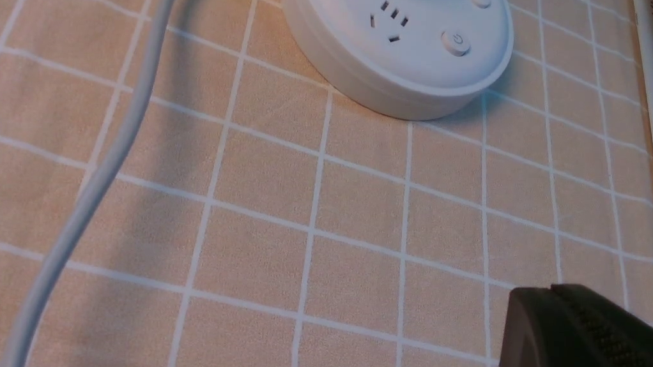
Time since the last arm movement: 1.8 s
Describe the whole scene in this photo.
A tan surface with a grid of pale lines fills most of the view. A round white power-outlet device with socket slots and a small round button sits near the top, and a pale cable runs down the left side. A dark object, likely part of the gripper, shows at the bottom right corner.
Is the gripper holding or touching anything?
No object can be seen in the gripper's grasp.
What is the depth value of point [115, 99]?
24.0 centimetres
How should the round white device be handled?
Grip it by its outer sides, keeping clear of the socket slots and avoiding pressing the button.
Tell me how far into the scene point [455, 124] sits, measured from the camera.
31.9 centimetres
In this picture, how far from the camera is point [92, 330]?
20.5 centimetres
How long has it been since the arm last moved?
1.8 s
